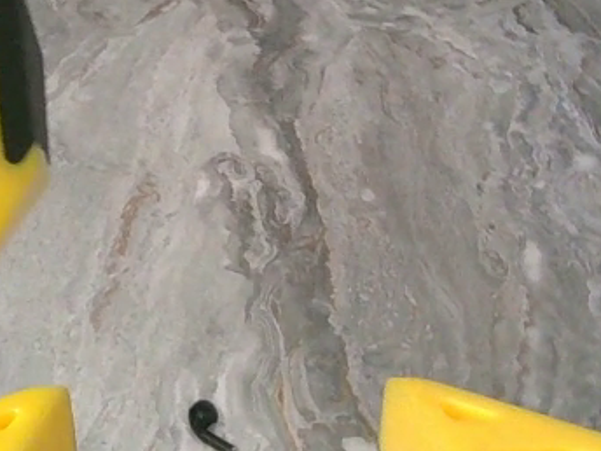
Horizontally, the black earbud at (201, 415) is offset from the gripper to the left.
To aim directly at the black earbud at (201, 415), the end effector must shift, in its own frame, down.
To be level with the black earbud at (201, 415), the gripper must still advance 201 mm.
